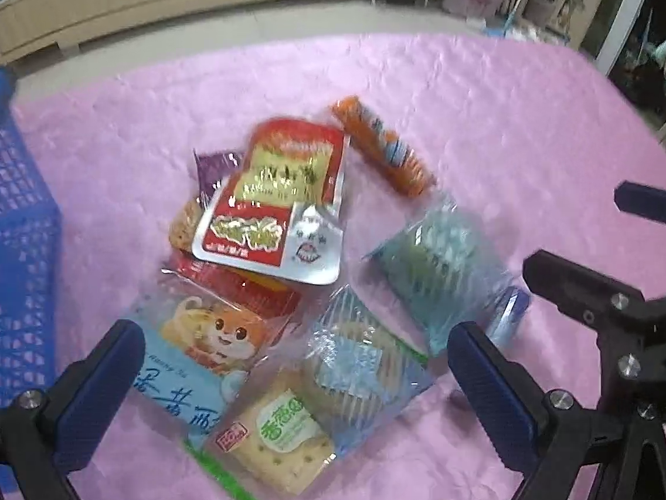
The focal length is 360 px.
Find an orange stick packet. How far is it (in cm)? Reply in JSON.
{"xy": [381, 146], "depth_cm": 25.8}
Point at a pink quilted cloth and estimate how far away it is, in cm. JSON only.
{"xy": [493, 115], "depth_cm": 32.1}
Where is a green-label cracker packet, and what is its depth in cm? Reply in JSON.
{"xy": [288, 438], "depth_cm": 15.6}
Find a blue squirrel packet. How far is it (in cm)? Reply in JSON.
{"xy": [201, 351], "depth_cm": 16.4}
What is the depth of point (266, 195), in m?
0.220
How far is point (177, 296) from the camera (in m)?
0.179
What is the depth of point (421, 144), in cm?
29.4
